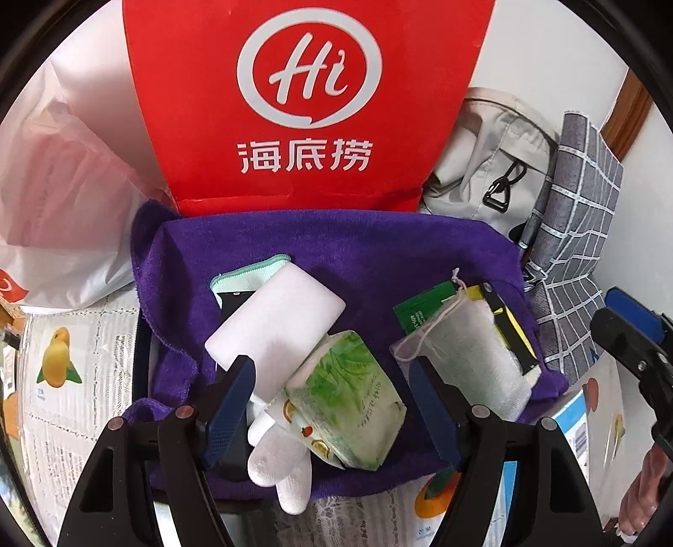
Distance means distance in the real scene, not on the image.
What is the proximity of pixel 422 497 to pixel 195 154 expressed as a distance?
306 millimetres

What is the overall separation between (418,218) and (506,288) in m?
0.11

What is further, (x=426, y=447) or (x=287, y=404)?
(x=426, y=447)

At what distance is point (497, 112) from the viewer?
15.3cm

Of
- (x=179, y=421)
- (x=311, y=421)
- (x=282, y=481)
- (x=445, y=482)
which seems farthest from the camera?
(x=445, y=482)

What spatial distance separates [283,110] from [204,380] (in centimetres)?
19.1

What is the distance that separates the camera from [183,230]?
0.623 ft

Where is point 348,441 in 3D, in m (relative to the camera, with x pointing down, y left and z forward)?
(0.081, -0.009, 0.124)

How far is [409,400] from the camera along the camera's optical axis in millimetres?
178

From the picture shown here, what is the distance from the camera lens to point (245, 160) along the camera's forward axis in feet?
0.53

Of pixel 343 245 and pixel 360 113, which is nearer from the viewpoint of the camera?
pixel 360 113

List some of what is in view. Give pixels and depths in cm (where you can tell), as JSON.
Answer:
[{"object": "white glove", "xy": [277, 463], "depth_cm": 10.9}, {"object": "green tissue pack", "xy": [349, 404], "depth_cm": 13.1}, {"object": "purple towel", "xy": [357, 253], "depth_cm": 23.0}, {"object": "red paper bag", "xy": [303, 105], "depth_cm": 12.9}, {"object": "fruit-printed sheet", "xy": [75, 370]}, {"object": "white plastic bag", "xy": [63, 202]}]

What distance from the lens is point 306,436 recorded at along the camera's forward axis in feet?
0.42

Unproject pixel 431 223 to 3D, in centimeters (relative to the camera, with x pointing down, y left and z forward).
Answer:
(-6.7, -9.6, 23.2)

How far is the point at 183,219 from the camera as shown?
0.621 ft

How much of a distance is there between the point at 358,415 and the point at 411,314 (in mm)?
102

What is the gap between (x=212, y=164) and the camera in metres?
0.16

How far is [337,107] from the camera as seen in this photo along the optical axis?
13.4 centimetres
